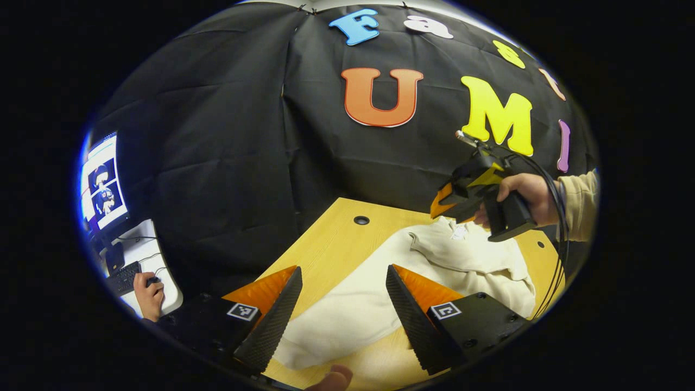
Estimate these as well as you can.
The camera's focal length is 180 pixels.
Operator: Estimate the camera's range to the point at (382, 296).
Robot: 0.29 metres or so.
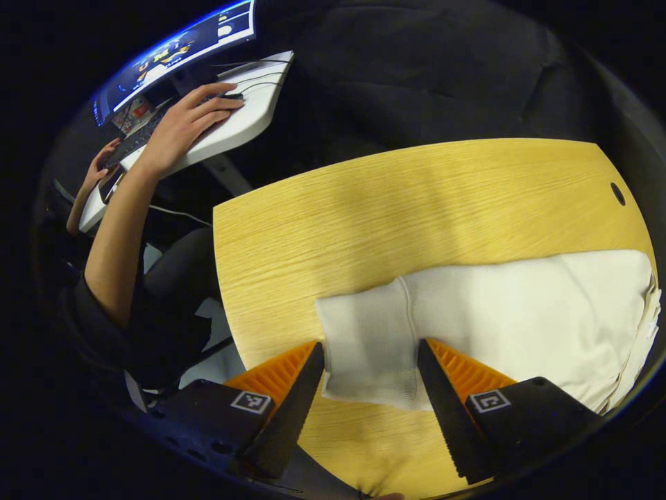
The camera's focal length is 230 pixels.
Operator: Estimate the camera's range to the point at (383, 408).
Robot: 0.12 metres or so.
